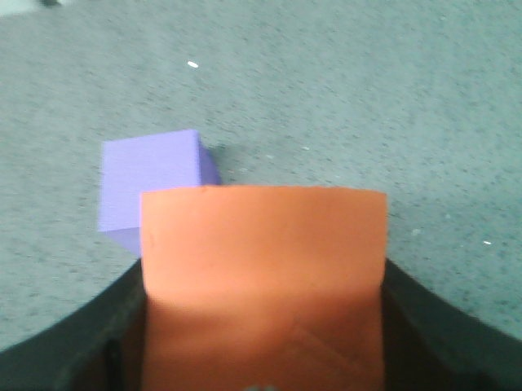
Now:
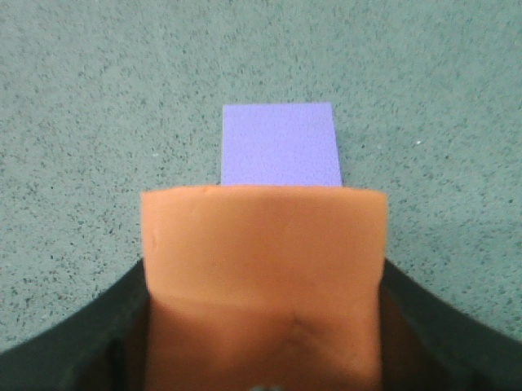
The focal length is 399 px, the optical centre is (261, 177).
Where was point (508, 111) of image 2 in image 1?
[388, 109]
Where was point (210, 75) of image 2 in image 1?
[125, 108]
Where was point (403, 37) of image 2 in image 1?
[297, 49]
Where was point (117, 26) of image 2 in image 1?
[46, 73]
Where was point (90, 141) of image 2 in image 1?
[22, 181]
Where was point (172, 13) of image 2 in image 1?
[93, 54]
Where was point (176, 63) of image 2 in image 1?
[96, 100]
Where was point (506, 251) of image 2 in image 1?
hidden
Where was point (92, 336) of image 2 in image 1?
on the gripper
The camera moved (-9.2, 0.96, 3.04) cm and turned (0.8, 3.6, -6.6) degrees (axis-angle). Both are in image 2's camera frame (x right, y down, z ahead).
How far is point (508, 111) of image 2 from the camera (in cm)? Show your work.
Match in image 1: (388, 109)
Lens distortion: small
Without the rotation = (388, 109) rotated by (-0.8, -3.6, 6.6) degrees = (367, 129)
Shift in x = 367 - 508 = -141 px
Pixels from centre = 367 - 261 = 106 px
Depth = (focal length * move right - pixels from centre * move ahead) / shift = (399 * (-9.2) - 106 * 3.04) / (-141) = (-3670.8 - 322.24) / (-141) = -3993.04 / (-141) = 28.3 cm
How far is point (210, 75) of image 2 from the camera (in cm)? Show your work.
Match in image 1: (125, 108)
Lens distortion: small
Without the rotation = (125, 108) rotated by (-0.8, -3.6, 6.6) degrees = (106, 95)
Shift in x = 106 - 210 = -104 px
Pixels from centre = 106 - 261 = -155 px
Depth = (focal length * move right - pixels from centre * move ahead) / shift = (399 * (-9.2) - (-155) * 3.04) / (-104) = (-3670.8 - (-471.2)) / (-104) = -3199.6 / (-104) = 30.8 cm
